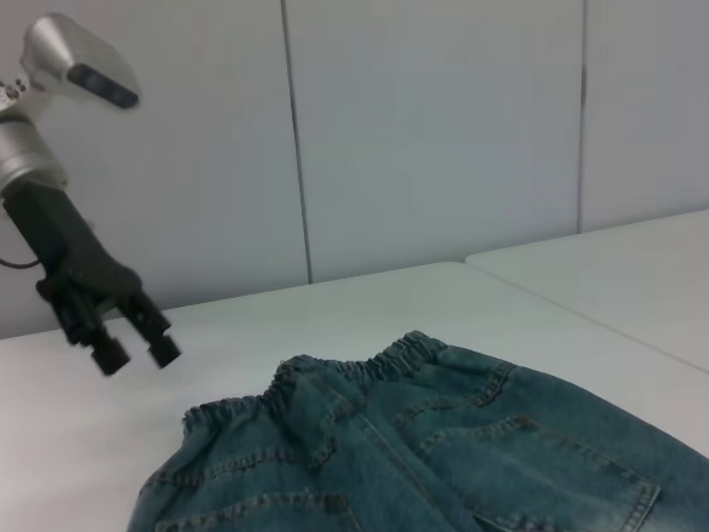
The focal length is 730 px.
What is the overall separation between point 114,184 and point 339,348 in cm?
29.9

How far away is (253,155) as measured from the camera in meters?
0.80

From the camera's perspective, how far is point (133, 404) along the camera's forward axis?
0.60 metres

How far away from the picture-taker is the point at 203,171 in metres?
0.79

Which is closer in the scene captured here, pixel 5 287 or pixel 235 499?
pixel 235 499

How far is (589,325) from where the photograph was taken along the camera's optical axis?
68.7 cm

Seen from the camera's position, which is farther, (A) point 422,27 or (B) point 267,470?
(A) point 422,27

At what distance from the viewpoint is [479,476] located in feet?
1.42

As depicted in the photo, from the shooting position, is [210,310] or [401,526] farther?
[210,310]

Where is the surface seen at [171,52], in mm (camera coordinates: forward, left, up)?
(743, 183, 213)

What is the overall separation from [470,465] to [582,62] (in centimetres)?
61.4

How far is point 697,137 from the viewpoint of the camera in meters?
0.99

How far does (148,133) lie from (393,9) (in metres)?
0.29

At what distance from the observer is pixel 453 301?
30.71 inches

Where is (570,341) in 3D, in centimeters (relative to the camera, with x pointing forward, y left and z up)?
(65.2, -19.1, -6.7)

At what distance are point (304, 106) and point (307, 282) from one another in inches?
8.13

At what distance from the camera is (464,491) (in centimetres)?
42.0

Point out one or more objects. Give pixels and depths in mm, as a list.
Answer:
- waist [359,367]: 581 mm
